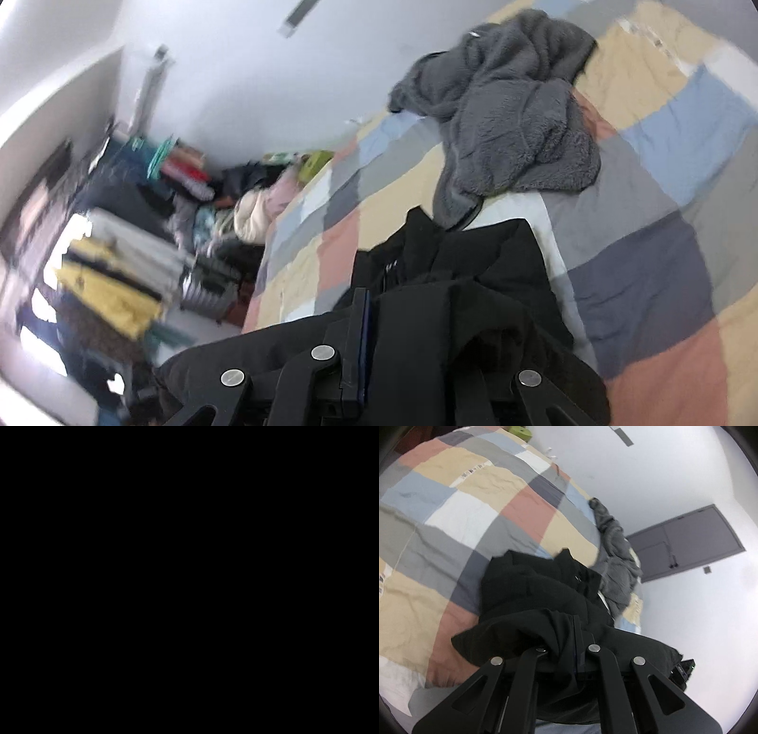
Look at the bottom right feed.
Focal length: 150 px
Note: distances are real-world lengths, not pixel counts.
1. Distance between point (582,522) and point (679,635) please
I'd say 135.1cm.
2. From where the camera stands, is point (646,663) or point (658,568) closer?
Point (646,663) is in front.
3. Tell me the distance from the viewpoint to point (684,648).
The camera is 93.4cm from point (684,648).
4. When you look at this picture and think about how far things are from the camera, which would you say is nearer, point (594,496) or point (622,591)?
Point (622,591).
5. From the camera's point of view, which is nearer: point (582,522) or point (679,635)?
That's point (582,522).
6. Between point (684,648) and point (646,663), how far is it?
Looks like 149.5cm.
